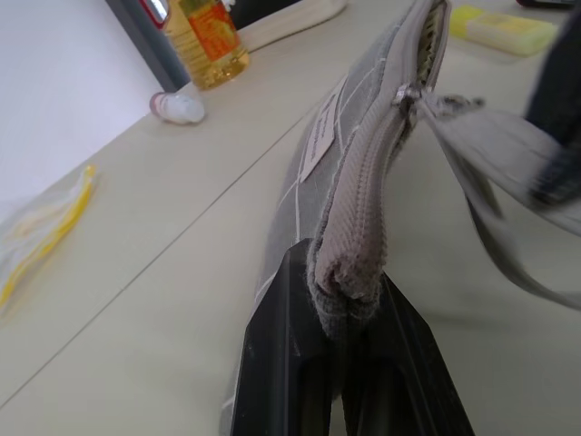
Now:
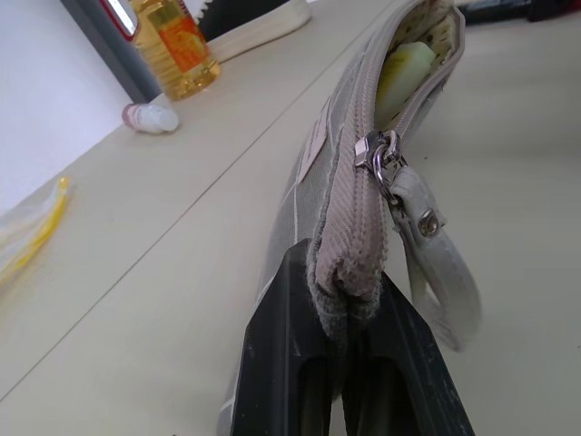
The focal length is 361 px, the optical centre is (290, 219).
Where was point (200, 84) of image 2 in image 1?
[228, 74]
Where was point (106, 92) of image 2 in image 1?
[137, 79]
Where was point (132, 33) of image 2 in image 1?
[162, 20]
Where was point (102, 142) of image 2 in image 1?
[130, 130]
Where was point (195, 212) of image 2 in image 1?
[216, 209]
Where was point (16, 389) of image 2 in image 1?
[30, 382]
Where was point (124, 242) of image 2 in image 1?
[144, 237]
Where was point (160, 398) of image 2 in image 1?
[167, 412]
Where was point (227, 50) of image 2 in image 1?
[258, 39]
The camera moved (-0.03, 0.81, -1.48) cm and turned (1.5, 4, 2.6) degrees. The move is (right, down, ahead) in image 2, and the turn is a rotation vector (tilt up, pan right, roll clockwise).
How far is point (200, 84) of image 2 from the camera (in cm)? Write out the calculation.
In image 1: (228, 74)
Lens distortion: small
With the camera's turn undone = (228, 74) rotated by (-1.5, -4, -2.6) degrees = (196, 86)
Shift in x = 196 − 200 = -4 px, too small to triangulate
Estimated depth ≈ 52.9 cm
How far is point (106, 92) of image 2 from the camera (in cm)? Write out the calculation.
In image 1: (137, 79)
Lens distortion: small
With the camera's turn undone = (137, 79) rotated by (-1.5, -4, -2.6) degrees = (102, 93)
Shift in x = 102 − 106 = -4 px, too small to triangulate
Estimated depth ≈ 82.7 cm
